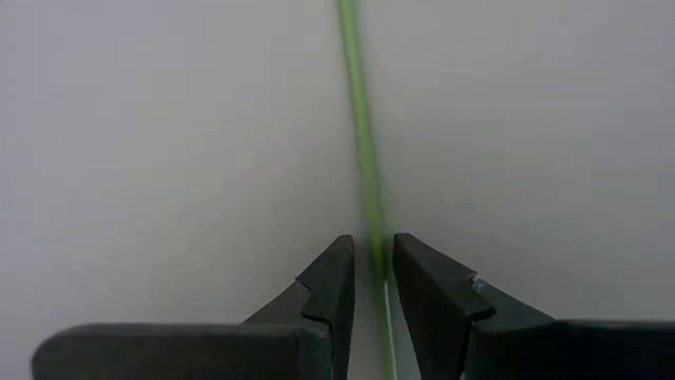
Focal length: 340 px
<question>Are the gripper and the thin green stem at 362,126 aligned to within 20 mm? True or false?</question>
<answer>False</answer>
